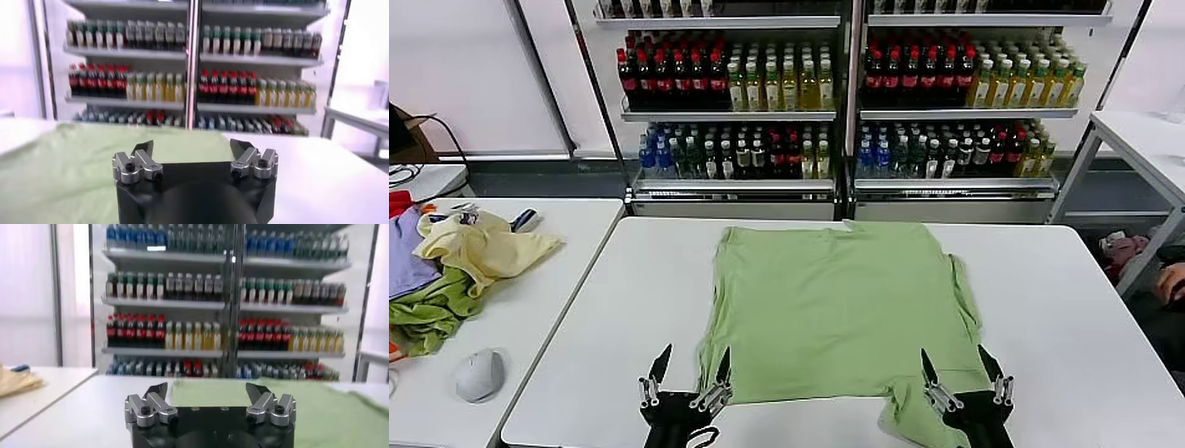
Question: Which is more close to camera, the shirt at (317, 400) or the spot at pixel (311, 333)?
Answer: shirt at (317, 400)

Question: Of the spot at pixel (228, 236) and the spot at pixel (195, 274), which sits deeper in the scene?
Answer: spot at pixel (195, 274)

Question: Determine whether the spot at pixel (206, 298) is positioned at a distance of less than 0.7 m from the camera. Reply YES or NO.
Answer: NO

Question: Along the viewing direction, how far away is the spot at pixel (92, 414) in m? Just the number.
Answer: 0.45

